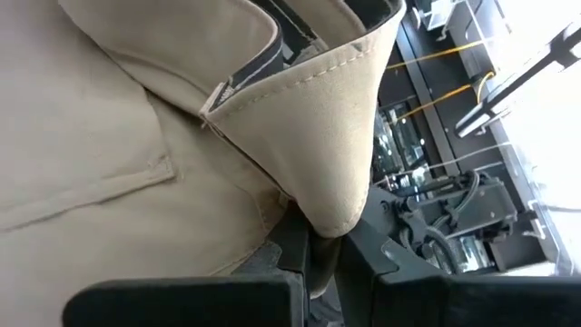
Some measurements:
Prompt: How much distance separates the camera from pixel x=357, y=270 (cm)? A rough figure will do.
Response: 7 centimeters

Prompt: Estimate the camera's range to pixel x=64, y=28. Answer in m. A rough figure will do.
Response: 0.19 meters

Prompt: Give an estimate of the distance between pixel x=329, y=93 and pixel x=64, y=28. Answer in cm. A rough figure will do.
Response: 20 centimeters

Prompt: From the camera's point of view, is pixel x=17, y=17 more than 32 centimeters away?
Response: no

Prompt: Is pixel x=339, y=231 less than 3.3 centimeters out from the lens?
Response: no

